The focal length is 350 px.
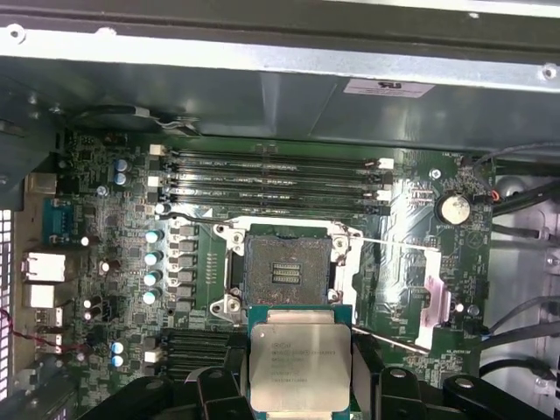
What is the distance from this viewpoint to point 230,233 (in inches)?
9.37

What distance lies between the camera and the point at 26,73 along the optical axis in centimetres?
13.6

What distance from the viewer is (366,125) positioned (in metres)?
0.194

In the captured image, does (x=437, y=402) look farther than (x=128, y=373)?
No

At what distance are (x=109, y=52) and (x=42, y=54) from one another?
1.7 cm

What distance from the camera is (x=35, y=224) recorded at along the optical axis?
21.9cm

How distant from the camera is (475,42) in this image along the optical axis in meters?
0.089

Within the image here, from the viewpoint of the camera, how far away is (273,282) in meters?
0.240

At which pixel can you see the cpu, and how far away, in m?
[299, 358], 0.142 m

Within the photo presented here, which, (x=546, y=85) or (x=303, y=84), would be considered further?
(x=303, y=84)

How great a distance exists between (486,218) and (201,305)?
0.211m

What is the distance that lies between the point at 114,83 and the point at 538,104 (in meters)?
0.173

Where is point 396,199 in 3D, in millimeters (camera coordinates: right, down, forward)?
(82, -11, 242)

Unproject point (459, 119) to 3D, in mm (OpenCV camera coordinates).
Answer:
(87, -46, 165)

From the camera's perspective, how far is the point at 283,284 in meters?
0.241

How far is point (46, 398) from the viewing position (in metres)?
0.223

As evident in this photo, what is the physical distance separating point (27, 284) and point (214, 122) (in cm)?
15.4

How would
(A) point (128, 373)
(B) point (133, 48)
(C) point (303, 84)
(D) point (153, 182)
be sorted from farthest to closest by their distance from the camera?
(A) point (128, 373) → (D) point (153, 182) → (C) point (303, 84) → (B) point (133, 48)
